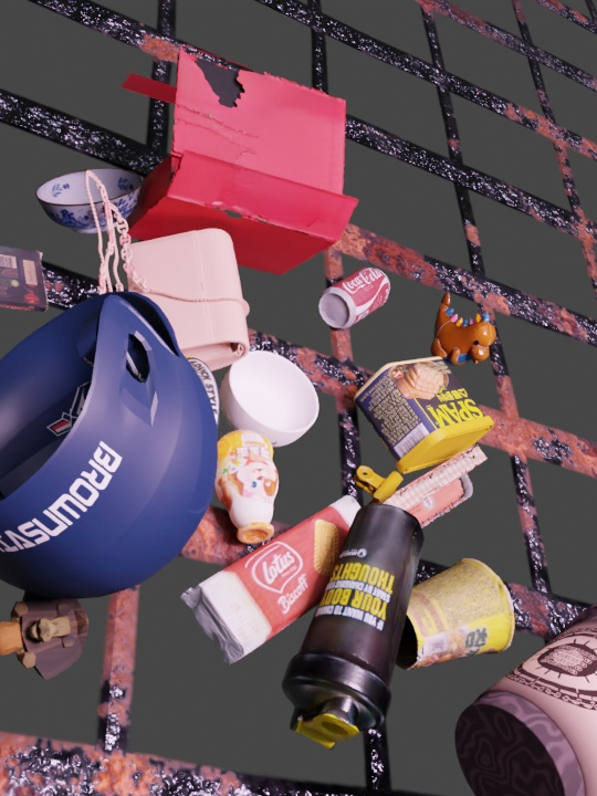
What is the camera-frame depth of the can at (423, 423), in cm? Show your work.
Edge pixels: (391, 362), (454, 456)
True size across the line of sight ≈ 12.9 cm
Apparent size = √((454 - 391)² + (456 - 362)²) = 113 px
Focal length ≈ 1010 px
Depth = focal length × true size / apparent size = 1010 × 12.9 / 113 = 115.3 cm
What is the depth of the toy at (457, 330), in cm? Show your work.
Edge pixels: (436, 315), (495, 341)
True size across the line of sight ≈ 8.1 cm
Apparent size = √((495 - 436)² + (341 - 315)²) = 64 px
Depth = focal length × true size / apparent size = 1010 × 8.1 / 64 = 127.8 cm
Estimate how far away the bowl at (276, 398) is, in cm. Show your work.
Edge pixels: (221, 399), (318, 399)
True size across the line of sight ≈ 10.3 cm
Apparent size = 318 - 221 = 97 px
Depth = focal length × true size / apparent size = 1010 × 10.3 / 97 = 107.2 cm
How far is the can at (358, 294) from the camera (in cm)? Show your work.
Edge pixels: (321, 319), (387, 276)
True size across the line of sight ≈ 9.6 cm
Apparent size = √((387 - 321)² + (319 - 276)²) = 79 px
Depth = focal length × true size / apparent size = 1010 × 9.6 / 79 = 122.7 cm
